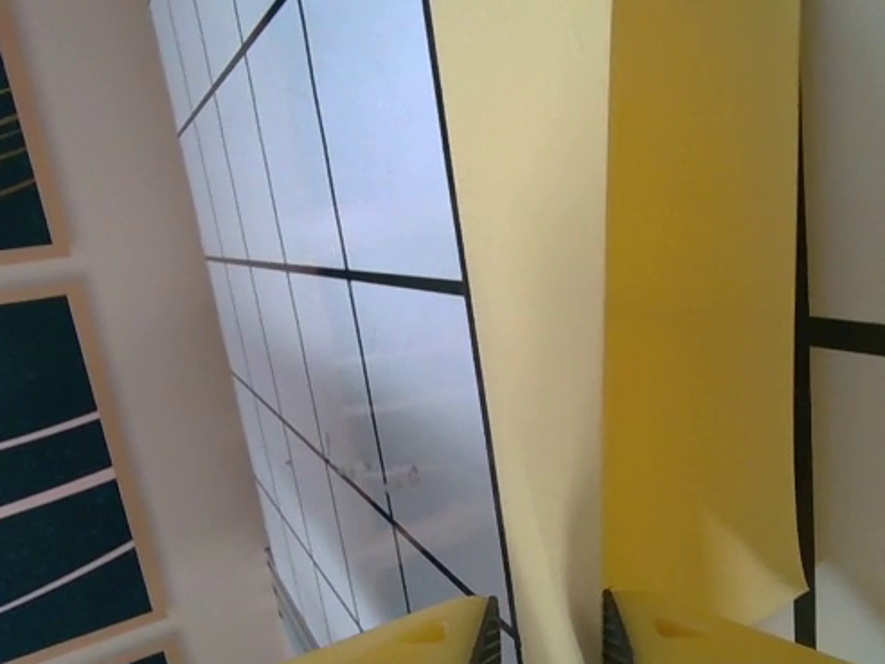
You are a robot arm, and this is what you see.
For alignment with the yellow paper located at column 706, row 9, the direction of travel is right.
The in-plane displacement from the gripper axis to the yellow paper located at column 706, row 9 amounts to 1.8 cm right and 7.3 cm up.
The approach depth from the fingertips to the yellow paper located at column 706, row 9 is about 2.5 cm.
